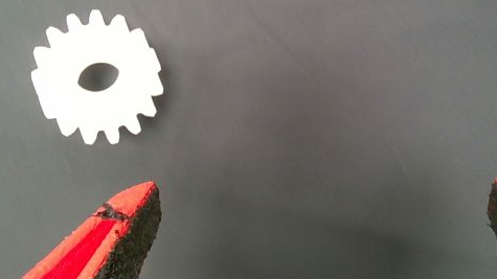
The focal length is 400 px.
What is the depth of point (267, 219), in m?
0.172
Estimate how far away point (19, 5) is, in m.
0.153
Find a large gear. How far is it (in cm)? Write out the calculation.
Location: (92, 43)
Opposite edges: (40, 102), (153, 51)
Apparent size = √((153 − 40)² + (102 − 51)²) = 124 px
Actual size ≈ 4.3 cm
Distance from the camera = focal length × actual size ÷ apparent size = 400 × 4.3 ÷ 124 = 13.9 cm
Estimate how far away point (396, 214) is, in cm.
18.3
